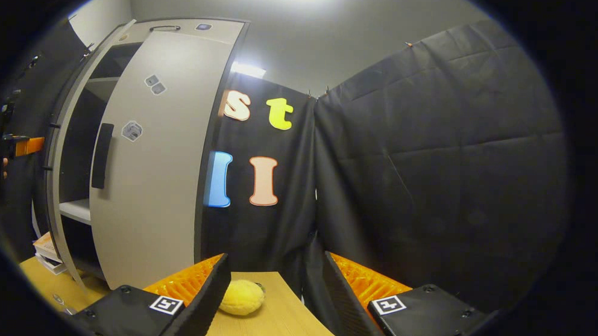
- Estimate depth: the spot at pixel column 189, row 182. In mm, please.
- 367 mm
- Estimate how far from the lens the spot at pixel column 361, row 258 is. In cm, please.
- 79.6 cm
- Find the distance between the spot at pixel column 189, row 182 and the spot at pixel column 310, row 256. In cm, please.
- 95.0 cm
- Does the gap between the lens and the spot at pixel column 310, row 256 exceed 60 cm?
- Yep
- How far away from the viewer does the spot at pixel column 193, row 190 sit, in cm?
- 37.2 cm
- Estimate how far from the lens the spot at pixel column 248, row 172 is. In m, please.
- 0.996 m
